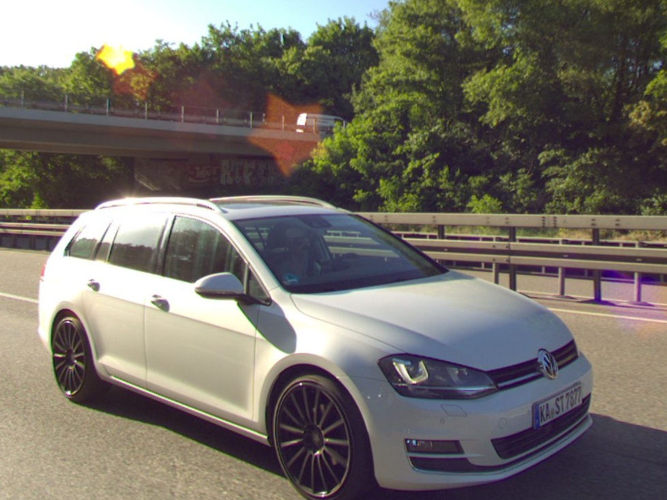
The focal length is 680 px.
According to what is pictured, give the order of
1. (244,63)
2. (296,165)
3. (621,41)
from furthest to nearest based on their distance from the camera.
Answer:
1. (244,63)
2. (296,165)
3. (621,41)

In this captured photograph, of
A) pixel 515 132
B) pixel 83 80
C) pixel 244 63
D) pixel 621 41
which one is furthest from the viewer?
pixel 244 63

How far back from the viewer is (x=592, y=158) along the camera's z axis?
88.2ft

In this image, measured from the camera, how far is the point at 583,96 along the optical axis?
89.0 feet

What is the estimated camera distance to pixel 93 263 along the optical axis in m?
6.92

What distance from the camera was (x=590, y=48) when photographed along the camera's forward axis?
2573 centimetres

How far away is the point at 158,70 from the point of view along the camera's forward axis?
61.2 m

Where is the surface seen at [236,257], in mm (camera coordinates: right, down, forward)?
(-833, 56, 5952)

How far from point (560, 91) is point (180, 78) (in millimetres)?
40616

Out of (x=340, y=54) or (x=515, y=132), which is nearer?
(x=515, y=132)

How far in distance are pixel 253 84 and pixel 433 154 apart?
32347 millimetres

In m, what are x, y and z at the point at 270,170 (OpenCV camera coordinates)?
(-4.29, -5.33, 46.53)

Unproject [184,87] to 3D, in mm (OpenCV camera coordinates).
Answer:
(-13432, -14325, 61338)

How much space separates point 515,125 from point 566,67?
4616mm

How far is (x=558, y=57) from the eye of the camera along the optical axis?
85.2 ft

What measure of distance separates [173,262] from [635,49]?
83.4ft

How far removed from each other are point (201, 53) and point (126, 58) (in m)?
6.36

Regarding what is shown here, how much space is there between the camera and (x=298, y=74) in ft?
206

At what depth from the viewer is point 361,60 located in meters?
65.6

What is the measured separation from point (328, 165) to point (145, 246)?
3074 cm

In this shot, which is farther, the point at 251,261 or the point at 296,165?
the point at 296,165

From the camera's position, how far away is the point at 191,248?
19.0ft

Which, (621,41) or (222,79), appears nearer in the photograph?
(621,41)
